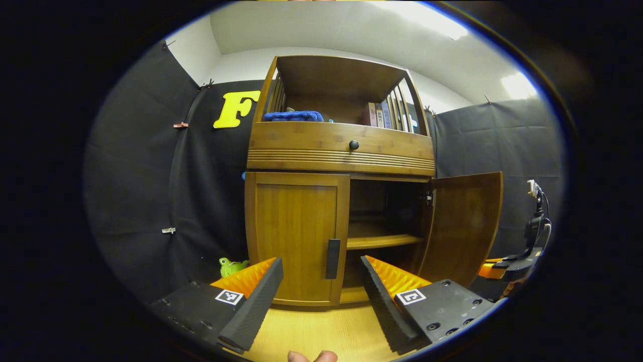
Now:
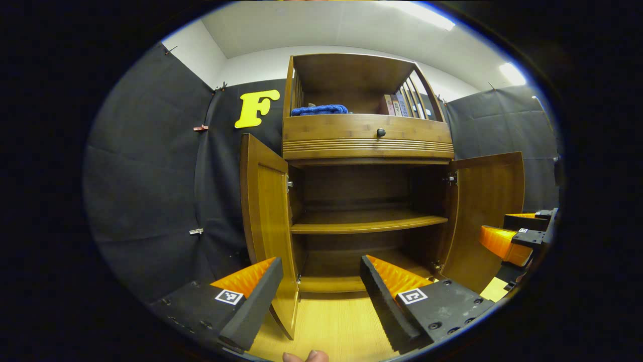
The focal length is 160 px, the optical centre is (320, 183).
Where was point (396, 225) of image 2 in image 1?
[362, 244]
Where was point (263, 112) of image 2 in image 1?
[243, 113]
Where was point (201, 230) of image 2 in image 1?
[173, 229]
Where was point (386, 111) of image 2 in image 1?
[367, 121]
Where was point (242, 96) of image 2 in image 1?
[225, 95]
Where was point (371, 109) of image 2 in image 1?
[354, 117]
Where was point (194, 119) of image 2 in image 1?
[175, 116]
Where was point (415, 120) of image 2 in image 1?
[395, 132]
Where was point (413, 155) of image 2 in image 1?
[387, 171]
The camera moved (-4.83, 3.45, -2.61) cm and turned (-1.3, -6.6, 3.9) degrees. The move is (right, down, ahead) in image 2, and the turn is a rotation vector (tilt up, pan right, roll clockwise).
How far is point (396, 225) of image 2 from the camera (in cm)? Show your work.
In image 1: (362, 244)
Lens distortion: too large to triangulate
Depth by eye ≈ 43.4 cm
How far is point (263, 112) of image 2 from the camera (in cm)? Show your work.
In image 1: (243, 113)
Lens distortion: too large to triangulate
Depth by eye ≈ 90.0 cm
